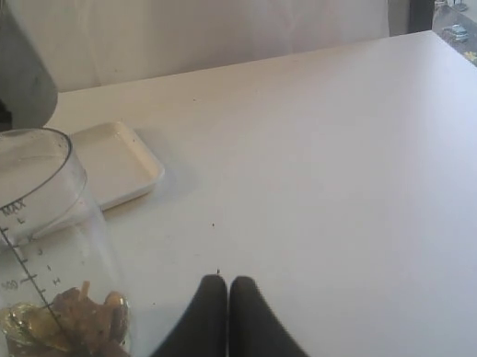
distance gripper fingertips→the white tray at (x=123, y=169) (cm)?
41.3 cm

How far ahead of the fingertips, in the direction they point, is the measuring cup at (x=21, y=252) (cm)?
8.6 cm

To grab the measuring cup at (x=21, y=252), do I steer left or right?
left

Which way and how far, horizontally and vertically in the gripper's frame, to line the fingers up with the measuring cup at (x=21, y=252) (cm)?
left 9.1 cm, then down 2.1 cm

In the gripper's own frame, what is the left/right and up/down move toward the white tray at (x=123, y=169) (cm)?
left 10.7 cm, then down 7.3 cm

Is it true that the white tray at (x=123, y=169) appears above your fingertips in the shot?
yes

